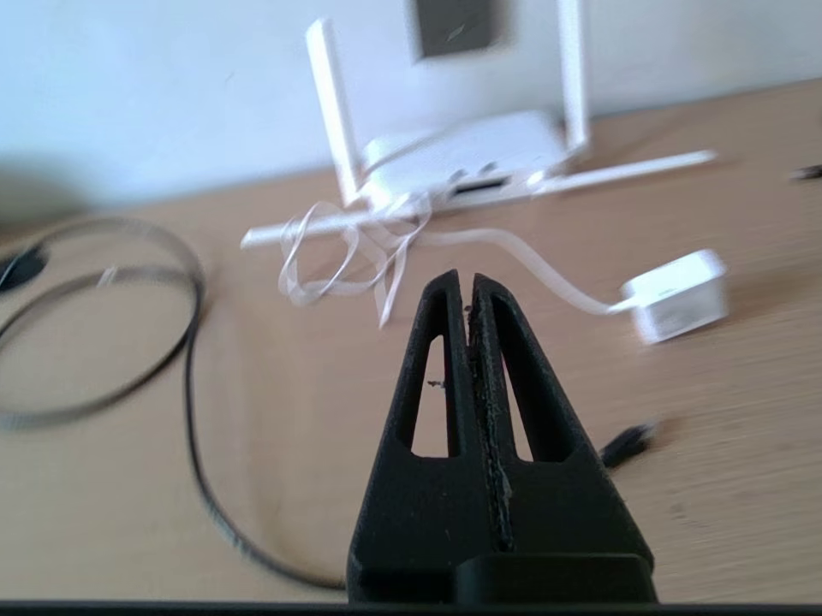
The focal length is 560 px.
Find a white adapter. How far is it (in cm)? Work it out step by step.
Location: (674, 296)
Endpoints: (666, 264), (692, 329)
Apparent size = √((692 - 666)² + (329 - 264)²) = 70 px
Actual size ≈ 5.1 cm
Depth = focal length · actual size / apparent size = 560 · 5.1 / 70 = 40.8 cm
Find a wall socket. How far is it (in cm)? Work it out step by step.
Location: (468, 35)
Endpoints: (418, 29), (493, 29)
Apparent size = 493 - 418 = 75 px
Actual size ≈ 8.0 cm
Depth = focal length · actual size / apparent size = 560 · 8.0 / 75 = 59.7 cm
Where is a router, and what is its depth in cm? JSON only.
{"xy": [498, 159], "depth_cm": 54.9}
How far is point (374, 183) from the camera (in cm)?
55.5
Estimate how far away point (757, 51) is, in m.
0.630
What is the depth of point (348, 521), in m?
0.330
